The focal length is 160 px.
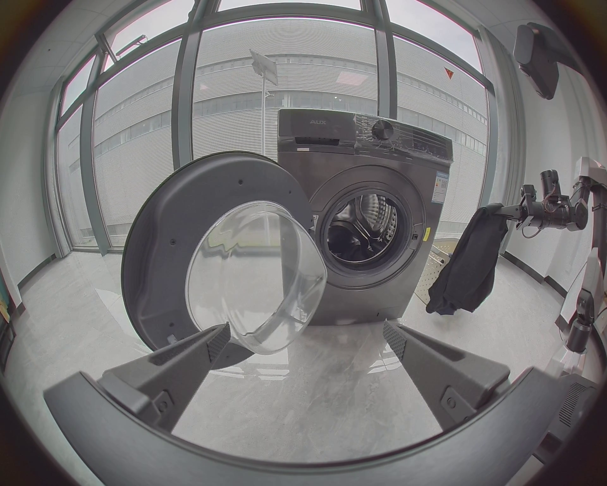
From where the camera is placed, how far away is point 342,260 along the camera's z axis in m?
0.648

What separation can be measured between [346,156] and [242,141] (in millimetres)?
935

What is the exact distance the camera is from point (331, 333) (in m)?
0.689

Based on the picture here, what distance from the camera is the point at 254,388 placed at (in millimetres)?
448

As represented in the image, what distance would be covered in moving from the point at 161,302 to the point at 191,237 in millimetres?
96

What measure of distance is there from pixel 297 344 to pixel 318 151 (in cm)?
72.1

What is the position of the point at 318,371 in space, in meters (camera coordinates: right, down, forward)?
(0.055, 0.488, 0.522)

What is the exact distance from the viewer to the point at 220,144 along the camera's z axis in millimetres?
1004

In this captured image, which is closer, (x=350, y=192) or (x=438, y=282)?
(x=350, y=192)

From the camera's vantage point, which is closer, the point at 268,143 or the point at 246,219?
the point at 246,219

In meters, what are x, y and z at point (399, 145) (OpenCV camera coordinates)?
(0.279, -0.283, 0.394)

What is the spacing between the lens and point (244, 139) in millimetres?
1005

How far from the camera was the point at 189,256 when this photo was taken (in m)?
0.190

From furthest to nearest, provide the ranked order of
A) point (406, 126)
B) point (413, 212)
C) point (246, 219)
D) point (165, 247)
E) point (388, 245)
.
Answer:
1. point (388, 245)
2. point (413, 212)
3. point (406, 126)
4. point (246, 219)
5. point (165, 247)

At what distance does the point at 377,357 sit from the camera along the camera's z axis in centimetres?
56.1

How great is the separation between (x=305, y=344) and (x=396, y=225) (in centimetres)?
60.5

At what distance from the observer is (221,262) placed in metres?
0.232

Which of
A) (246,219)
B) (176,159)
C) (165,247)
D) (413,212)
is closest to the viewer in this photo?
(165,247)

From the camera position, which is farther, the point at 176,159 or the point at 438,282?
the point at 176,159

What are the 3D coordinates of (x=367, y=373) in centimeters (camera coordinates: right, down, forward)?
(24.3, 50.2, 50.1)

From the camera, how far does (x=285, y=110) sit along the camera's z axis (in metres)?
0.367

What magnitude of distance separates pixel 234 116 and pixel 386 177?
1.121 m

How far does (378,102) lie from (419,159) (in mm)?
925
